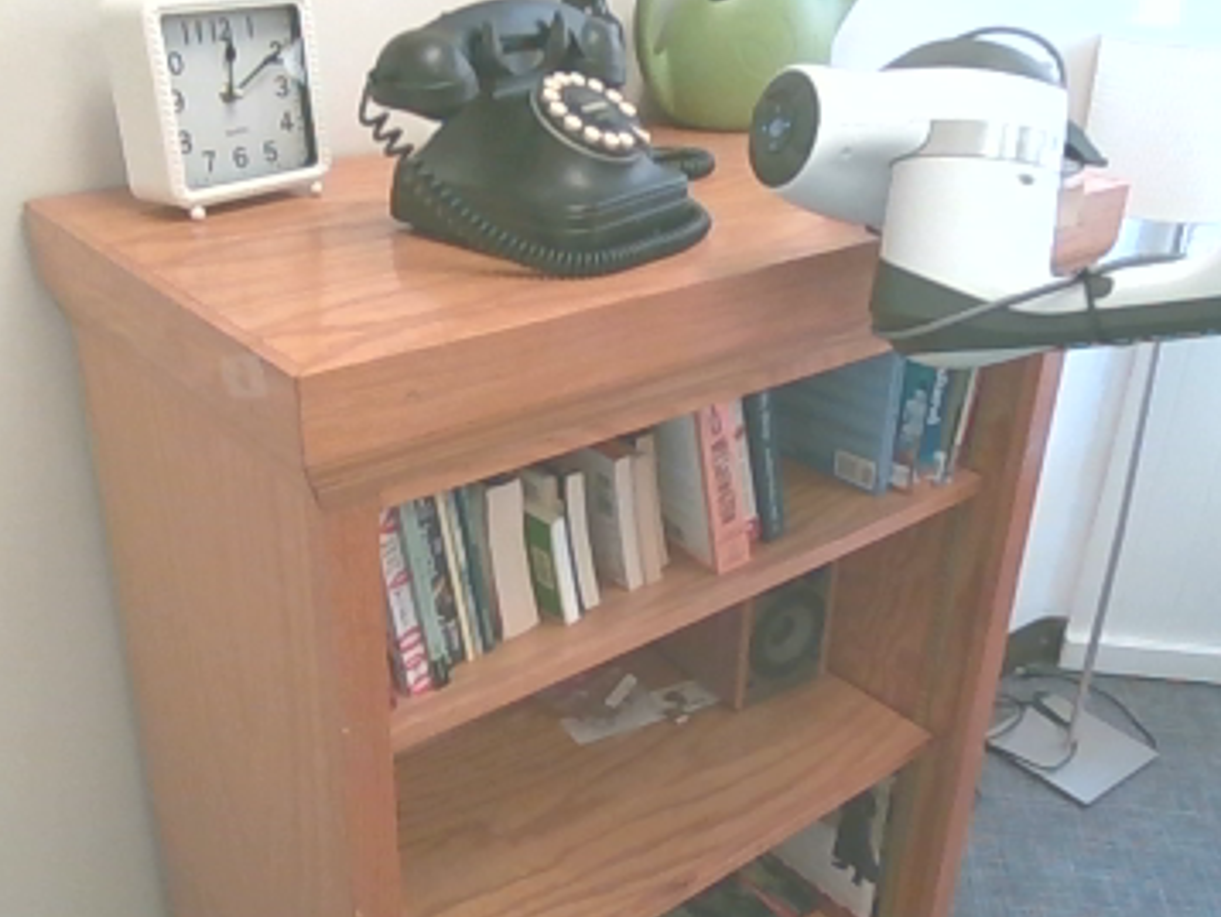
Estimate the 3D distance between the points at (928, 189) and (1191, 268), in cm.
14.9
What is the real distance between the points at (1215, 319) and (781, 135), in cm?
26.8
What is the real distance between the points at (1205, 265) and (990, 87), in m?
0.154
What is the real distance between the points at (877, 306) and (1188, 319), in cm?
17.2
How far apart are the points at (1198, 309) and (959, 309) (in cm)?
12.4
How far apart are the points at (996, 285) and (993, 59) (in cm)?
12.4
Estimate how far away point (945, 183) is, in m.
0.764
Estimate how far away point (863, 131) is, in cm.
78.2
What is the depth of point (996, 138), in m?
0.754
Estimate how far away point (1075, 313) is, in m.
0.739
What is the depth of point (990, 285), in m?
0.760
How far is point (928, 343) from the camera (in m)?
0.784
